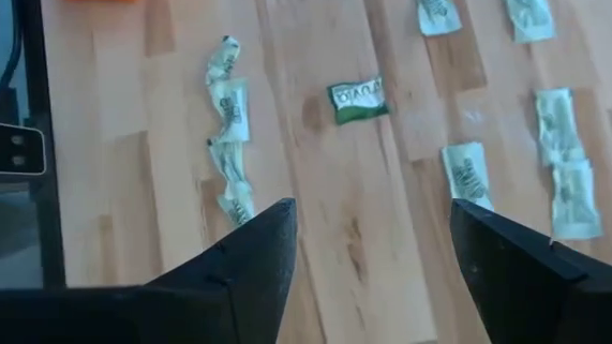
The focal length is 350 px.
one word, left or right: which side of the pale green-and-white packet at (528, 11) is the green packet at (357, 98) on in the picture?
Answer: left
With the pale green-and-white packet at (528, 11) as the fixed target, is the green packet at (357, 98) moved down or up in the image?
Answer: up
